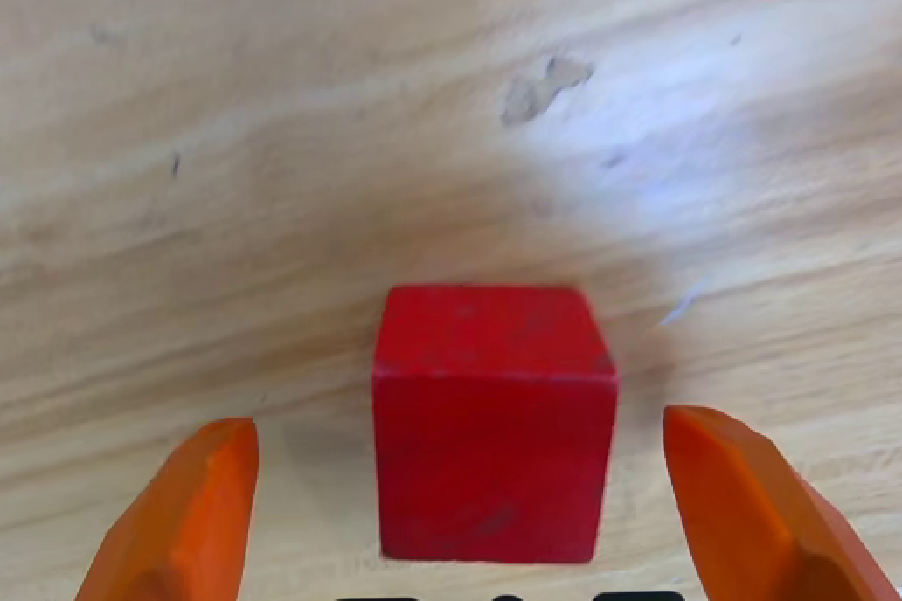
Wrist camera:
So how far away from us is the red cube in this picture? 11.1 centimeters or so.
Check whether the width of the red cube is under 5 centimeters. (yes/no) yes
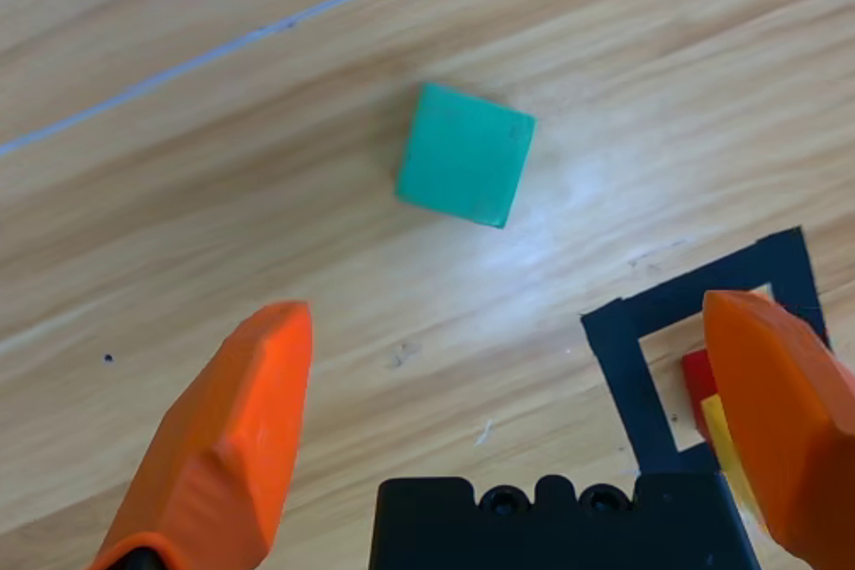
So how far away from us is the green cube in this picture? 22.5 centimeters or so.
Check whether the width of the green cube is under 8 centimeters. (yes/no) yes
